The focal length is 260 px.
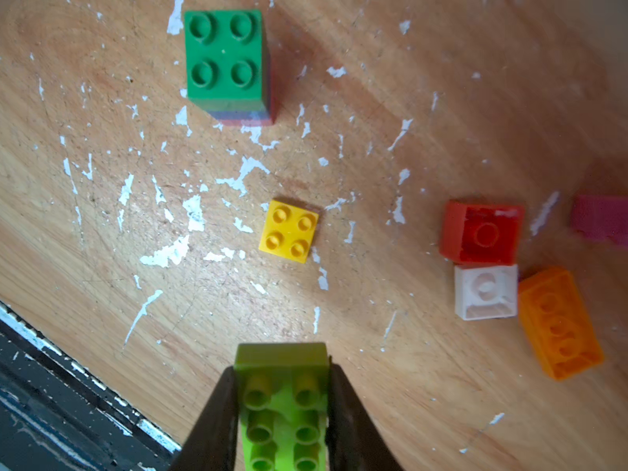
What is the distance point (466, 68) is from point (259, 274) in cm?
17.5

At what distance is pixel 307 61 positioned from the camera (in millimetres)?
158

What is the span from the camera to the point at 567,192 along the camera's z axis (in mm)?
185

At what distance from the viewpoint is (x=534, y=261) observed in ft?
0.631

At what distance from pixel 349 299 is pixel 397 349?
4.9 cm

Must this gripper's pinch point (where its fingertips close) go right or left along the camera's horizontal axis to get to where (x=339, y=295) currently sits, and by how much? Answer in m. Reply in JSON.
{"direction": "right", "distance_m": 0.027}

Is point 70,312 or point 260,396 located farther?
point 70,312

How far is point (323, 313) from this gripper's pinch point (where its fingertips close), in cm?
9.5

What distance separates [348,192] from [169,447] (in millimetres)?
234

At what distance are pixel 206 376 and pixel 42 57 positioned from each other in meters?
0.229

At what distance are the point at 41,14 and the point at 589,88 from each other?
333 millimetres

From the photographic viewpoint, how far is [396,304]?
19.1 cm

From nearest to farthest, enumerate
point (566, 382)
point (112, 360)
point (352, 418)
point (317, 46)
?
point (352, 418) < point (317, 46) < point (112, 360) < point (566, 382)

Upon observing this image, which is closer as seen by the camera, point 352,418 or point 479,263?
point 352,418

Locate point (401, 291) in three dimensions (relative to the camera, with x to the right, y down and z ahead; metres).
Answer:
(0.058, 0.035, 0.190)

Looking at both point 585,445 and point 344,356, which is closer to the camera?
point 344,356

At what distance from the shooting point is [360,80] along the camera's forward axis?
0.163 metres

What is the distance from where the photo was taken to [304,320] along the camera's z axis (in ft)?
0.621

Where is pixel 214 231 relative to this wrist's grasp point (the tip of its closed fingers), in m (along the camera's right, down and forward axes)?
(-0.057, -0.051, 0.077)

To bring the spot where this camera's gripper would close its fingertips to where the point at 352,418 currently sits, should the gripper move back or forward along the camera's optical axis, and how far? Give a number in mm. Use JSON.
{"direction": "back", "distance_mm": 24}

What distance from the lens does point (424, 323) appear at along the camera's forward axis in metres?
0.195

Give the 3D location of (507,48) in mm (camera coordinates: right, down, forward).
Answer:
(111, -102, 166)

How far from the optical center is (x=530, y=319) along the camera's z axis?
7.26 inches

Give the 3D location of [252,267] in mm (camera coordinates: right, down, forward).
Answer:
(-43, 21, 180)

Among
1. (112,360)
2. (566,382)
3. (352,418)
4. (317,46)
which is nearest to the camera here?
(352,418)

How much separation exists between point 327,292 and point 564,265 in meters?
0.155

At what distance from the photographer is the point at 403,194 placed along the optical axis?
0.582ft
